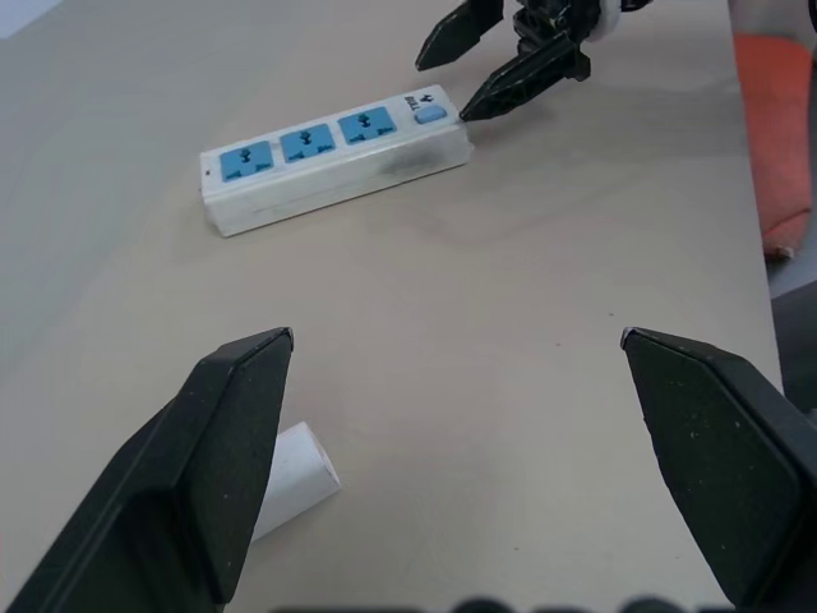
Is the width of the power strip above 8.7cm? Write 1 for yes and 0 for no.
0
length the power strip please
Maybe 16.9cm.
